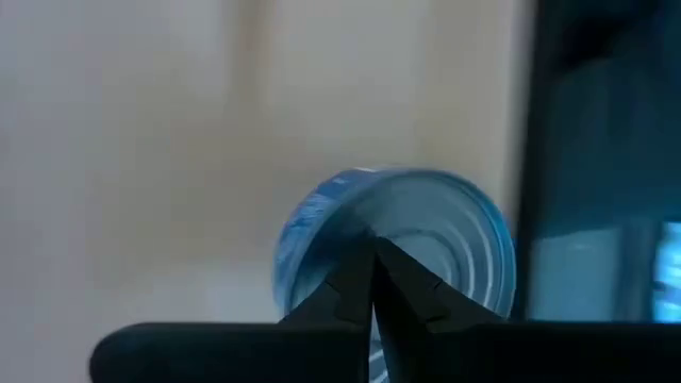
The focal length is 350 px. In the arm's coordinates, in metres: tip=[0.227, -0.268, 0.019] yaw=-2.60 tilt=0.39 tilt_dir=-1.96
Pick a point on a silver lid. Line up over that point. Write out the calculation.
Silver lid: at (426, 239)
Going straight down, the gripper lands at: (345, 234)
Offset right in the image ≈ 0.016 m
Offset up in the image ≈ 0.005 m
Image right, in the arm's axes = (cos(yaw), sin(yaw)) = (cos(-2.60), sin(-2.60)) = (-0.857, -0.516)
Image up, in the arm's axes = (-sin(yaw), cos(yaw)) = (0.516, -0.857)
Move = offset right × image right + offset up × image up = 0.016 × (-0.857, -0.516) + 0.005 × (0.516, -0.857) = (-0.011, -0.013) m
Goal = tip + move = (0.227, -0.268) + (-0.011, -0.013) = (0.216, -0.281) m
Distance to move = √((-0.011)² + (-0.013)²) = 0.017 m
Lined up to begin with (within 0.02 m)? 0.017 < 0.02, so yes
